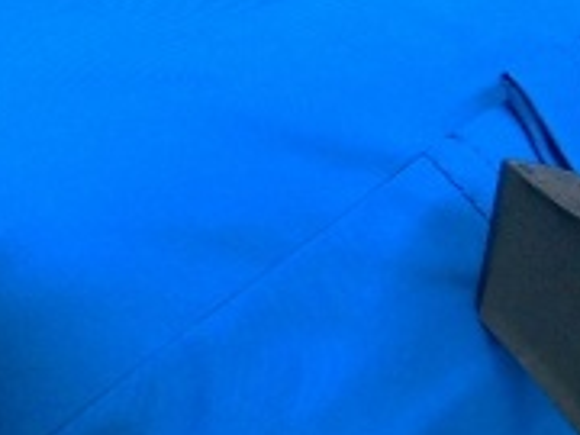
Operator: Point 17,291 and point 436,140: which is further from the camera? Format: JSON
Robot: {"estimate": "point 436,140"}
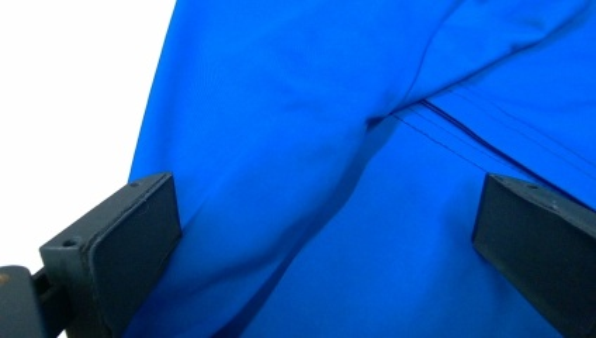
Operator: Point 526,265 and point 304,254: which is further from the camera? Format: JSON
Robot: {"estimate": "point 304,254"}
